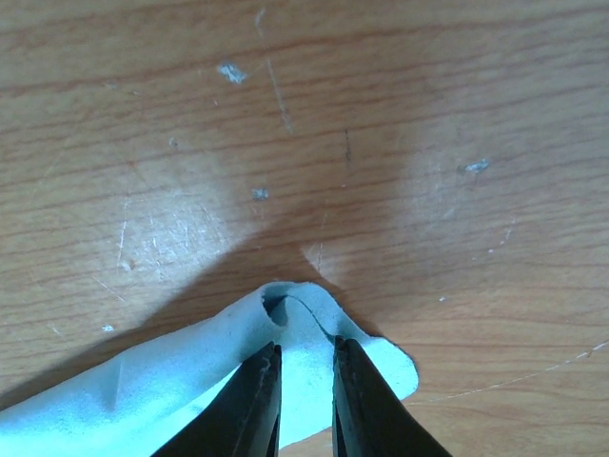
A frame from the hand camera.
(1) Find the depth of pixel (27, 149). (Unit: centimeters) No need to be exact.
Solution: 7 centimeters, roughly.
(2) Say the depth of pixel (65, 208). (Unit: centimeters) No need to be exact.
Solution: Maybe 8 centimeters.
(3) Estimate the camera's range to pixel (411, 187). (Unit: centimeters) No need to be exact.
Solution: Close to 7 centimeters.
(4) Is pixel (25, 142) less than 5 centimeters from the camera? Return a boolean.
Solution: False
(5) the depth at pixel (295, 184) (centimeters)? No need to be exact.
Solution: 7 centimeters or so.
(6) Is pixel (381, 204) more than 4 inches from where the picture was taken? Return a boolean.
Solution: False
